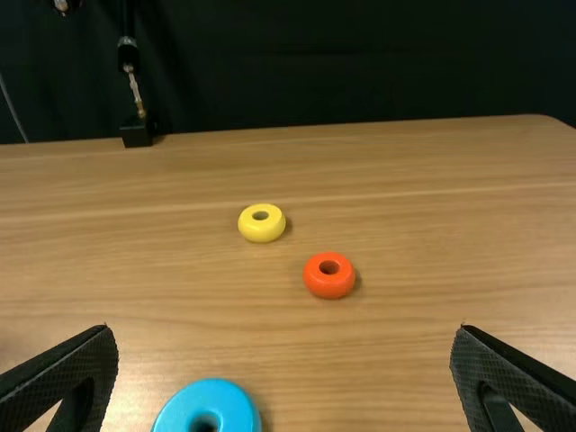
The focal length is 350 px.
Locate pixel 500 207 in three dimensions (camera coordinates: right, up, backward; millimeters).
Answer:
(242, 11, -383)

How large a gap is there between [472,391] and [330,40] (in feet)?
2.154

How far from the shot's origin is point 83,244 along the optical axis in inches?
14.54

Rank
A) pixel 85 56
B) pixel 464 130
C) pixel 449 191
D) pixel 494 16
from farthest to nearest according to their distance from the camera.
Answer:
1. pixel 85 56
2. pixel 494 16
3. pixel 464 130
4. pixel 449 191

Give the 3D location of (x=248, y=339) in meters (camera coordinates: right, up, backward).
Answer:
(-0.025, -0.092, -0.264)

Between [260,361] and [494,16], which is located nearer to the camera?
[260,361]

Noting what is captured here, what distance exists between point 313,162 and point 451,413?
349 mm

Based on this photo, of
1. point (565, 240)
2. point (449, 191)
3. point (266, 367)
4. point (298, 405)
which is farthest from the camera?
point (449, 191)

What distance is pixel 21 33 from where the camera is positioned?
2.055ft

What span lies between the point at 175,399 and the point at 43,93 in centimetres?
72.1

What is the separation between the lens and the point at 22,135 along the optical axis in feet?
2.142

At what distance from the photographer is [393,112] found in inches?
27.38

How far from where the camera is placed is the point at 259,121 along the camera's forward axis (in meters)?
0.716

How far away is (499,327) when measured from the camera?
26.1 centimetres

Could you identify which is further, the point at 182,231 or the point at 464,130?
the point at 464,130

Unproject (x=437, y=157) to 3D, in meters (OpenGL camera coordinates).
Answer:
(0.217, 0.083, -0.484)

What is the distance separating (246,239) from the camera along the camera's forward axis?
36.1 cm

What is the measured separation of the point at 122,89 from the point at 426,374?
70.0cm

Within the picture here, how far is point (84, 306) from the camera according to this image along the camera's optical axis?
11.78 inches

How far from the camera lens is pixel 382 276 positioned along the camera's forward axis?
1.015ft

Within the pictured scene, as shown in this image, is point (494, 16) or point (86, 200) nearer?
point (86, 200)

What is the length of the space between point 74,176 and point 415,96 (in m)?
0.613

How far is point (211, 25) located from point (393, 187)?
449 millimetres
